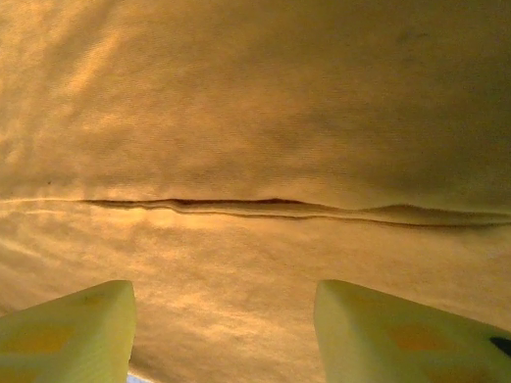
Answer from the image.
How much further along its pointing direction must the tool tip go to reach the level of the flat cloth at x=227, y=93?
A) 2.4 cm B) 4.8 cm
B

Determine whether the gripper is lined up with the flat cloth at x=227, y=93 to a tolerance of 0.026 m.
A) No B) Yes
A

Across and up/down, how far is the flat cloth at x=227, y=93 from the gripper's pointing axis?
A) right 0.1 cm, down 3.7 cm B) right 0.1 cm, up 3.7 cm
B

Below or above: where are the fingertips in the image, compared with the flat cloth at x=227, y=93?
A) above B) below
B

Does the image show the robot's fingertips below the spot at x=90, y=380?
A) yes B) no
B

